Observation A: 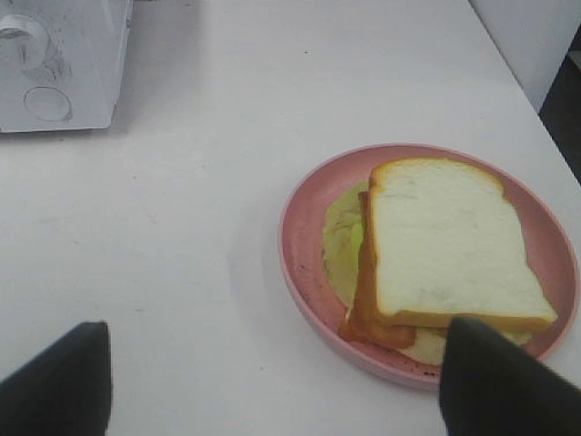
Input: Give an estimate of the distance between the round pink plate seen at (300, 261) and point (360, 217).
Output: 5.5 cm
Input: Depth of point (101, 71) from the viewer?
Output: 46.9 cm
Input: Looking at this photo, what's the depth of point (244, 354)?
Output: 38.6 cm
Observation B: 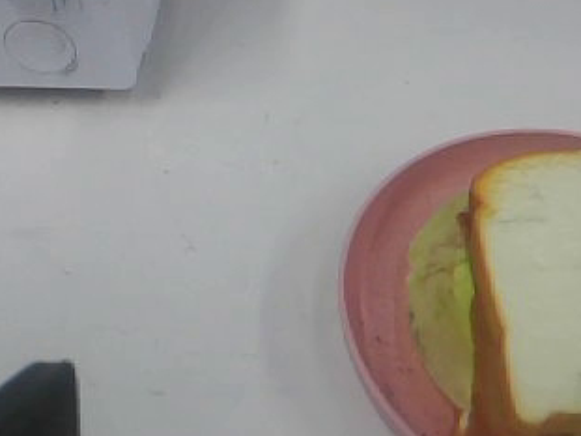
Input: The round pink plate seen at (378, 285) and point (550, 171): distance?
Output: 9.7 cm
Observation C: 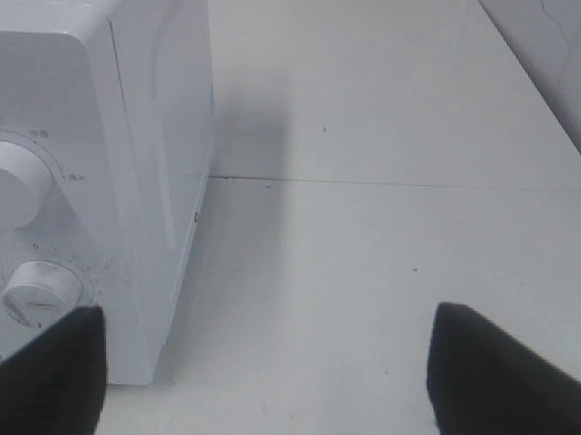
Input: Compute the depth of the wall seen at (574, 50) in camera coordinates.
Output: 65.9 cm
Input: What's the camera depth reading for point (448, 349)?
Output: 11.3 cm
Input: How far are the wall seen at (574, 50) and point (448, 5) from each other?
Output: 35.7 cm
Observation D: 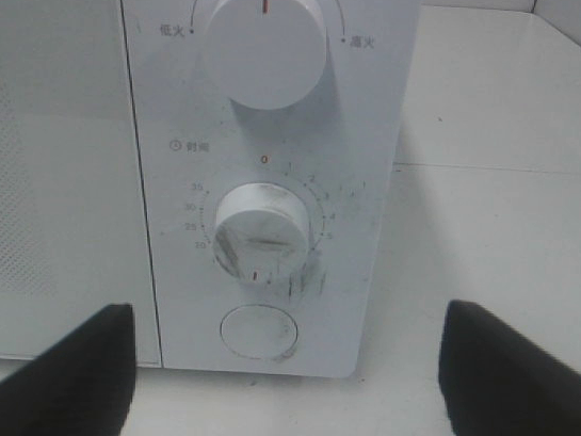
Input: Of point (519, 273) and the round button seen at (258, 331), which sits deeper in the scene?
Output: point (519, 273)
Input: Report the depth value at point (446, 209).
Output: 42.7 cm
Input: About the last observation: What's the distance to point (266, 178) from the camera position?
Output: 20.0 cm
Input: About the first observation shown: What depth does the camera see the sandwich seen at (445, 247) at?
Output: 38.6 cm
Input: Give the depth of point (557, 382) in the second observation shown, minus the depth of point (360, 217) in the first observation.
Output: -6.3 cm
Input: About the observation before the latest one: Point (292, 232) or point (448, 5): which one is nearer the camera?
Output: point (292, 232)
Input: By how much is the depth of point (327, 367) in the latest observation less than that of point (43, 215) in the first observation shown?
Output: 19.9 cm
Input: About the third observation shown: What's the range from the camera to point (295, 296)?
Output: 44.9 cm
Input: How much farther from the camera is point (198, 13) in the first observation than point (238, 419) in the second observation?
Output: 25.7 cm
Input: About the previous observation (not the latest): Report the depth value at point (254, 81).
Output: 73.1 cm
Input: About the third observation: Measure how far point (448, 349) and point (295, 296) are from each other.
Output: 33.9 cm
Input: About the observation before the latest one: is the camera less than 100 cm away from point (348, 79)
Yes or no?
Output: yes
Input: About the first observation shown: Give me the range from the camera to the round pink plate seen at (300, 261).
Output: 42.7 cm
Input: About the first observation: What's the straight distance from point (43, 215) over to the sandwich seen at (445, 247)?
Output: 31.0 cm
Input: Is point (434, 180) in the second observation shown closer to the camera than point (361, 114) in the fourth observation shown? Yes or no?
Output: no
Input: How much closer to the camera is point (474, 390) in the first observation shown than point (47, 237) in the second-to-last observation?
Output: 17.3 cm
